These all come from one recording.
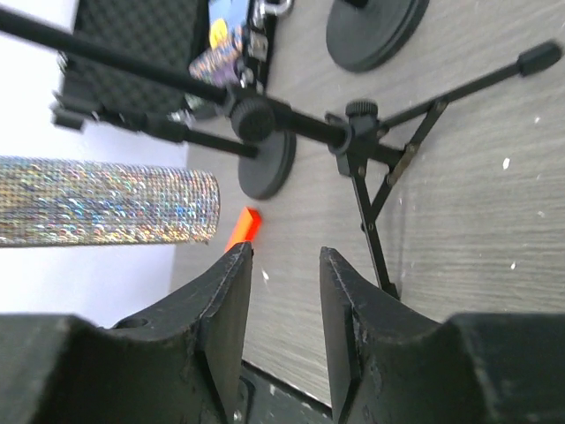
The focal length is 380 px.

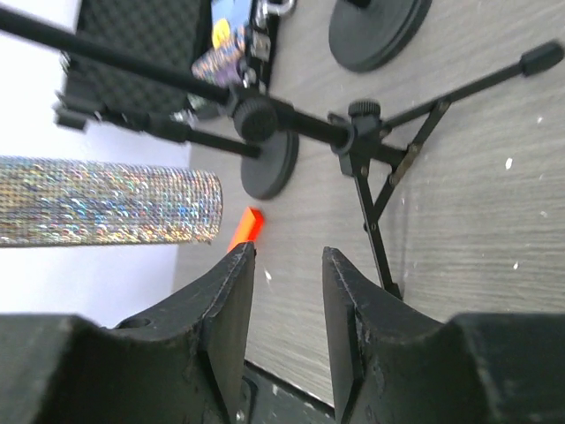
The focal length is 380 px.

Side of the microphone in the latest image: left.
